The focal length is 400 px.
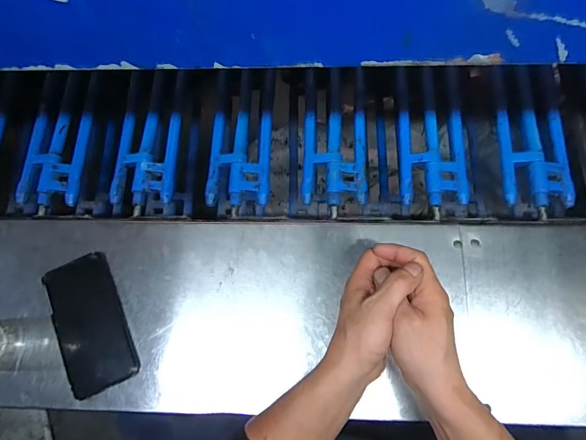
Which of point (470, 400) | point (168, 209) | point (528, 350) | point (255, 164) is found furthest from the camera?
point (168, 209)

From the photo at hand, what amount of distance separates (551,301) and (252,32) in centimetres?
47.7

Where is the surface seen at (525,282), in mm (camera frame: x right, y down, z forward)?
(284, 76, 475)

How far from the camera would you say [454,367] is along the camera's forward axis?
33.0 cm

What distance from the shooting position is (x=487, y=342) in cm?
46.2

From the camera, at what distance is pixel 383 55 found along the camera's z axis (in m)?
0.176

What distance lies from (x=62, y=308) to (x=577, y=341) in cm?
62.6

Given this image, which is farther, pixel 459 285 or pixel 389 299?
pixel 459 285

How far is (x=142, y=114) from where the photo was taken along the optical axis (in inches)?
25.32

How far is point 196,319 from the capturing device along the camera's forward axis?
495 mm

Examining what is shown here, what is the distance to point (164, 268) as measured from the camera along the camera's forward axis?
20.48 inches

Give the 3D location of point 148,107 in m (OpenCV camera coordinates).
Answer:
(-0.232, -0.181, 0.643)

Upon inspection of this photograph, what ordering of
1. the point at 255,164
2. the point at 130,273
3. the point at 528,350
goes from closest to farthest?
1. the point at 528,350
2. the point at 130,273
3. the point at 255,164

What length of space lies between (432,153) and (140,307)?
0.452m

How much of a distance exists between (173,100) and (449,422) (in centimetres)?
58.6

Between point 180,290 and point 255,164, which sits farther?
point 255,164

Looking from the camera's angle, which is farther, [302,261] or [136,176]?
[136,176]

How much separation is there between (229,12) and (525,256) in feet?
1.550

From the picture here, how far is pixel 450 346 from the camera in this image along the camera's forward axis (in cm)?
33.4

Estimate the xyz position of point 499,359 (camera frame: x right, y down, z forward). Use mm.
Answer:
(241, 163, 455)

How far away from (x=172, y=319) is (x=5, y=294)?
23.8 cm

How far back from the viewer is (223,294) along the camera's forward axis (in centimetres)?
50.1

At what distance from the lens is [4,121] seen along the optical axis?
0.664 metres
